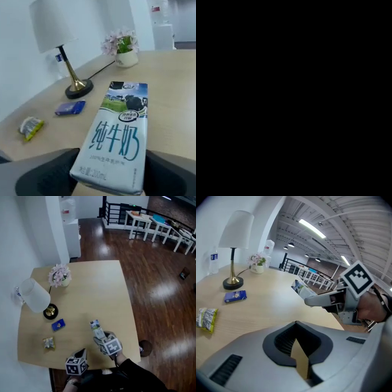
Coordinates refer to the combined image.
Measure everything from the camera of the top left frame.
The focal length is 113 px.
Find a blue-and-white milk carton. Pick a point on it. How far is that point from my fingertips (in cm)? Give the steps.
Where the fingertips would meet: pixel (105, 148), depth ≈ 10.7 cm
Blue-and-white milk carton: pixel (116, 134), depth ≈ 8.7 cm
Ahead = object depth - fingertip depth = 8.7 - 10.7 = -2.0 cm
Right of the fingertips ≈ 1.0 cm
Down from the fingertips ≈ -2.2 cm
Total distance = √(ahead² + right² + down²) = √((-2.0)² + 1.0² + (-2.2)²) = 3.1 cm
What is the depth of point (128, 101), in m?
0.109
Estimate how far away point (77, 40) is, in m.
0.808
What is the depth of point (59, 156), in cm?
7.2
